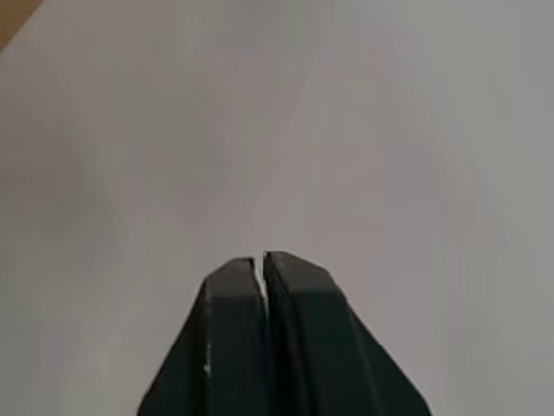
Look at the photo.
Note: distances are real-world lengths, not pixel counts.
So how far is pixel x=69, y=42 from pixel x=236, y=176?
Looks like 75 mm.
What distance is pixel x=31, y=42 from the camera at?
Looks like 191 mm.
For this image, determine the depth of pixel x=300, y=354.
Looks like 65 mm.
